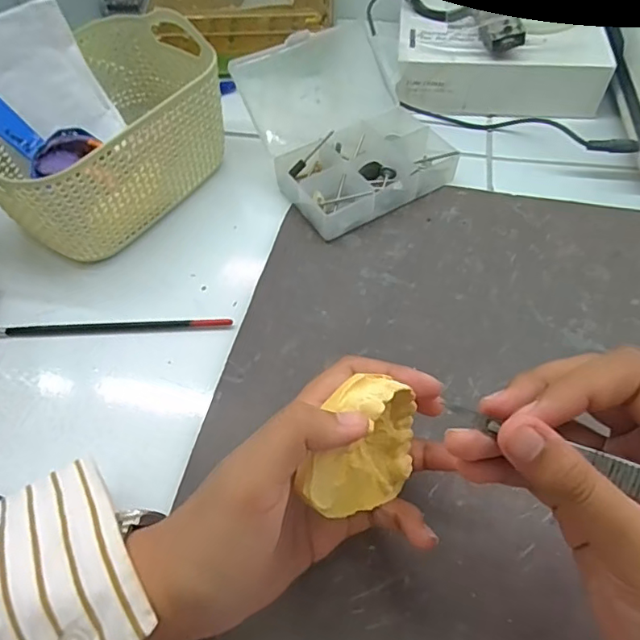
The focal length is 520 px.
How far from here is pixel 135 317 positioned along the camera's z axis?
13.18 inches

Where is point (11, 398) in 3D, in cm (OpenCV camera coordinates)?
(-18.0, 4.6, 30.4)

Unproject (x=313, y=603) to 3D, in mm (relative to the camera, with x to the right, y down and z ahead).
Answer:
(-3, 130, 240)

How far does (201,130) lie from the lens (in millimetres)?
366

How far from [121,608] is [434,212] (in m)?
0.302

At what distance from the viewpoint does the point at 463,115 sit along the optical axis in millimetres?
434

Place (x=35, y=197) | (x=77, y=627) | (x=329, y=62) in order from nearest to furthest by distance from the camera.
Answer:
(x=77, y=627)
(x=35, y=197)
(x=329, y=62)

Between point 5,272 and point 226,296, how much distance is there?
15.5cm

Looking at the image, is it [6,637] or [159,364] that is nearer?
[6,637]

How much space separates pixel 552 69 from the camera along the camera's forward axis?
40.1cm

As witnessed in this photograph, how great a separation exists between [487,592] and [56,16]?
423 mm

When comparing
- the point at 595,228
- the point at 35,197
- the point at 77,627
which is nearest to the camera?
the point at 77,627

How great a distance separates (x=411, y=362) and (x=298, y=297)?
8.3cm

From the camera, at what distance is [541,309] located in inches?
12.85

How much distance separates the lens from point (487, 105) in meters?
0.428

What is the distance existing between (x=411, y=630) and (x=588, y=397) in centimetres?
13.8

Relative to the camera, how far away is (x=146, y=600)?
18.4 centimetres

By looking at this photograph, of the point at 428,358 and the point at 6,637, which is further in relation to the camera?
the point at 428,358

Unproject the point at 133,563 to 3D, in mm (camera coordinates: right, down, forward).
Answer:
(-68, 89, 190)

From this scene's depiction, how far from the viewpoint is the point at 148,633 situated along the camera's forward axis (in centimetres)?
18.1

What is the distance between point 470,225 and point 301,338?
0.148 meters

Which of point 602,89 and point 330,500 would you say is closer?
point 330,500

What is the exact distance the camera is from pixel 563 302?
1.076ft
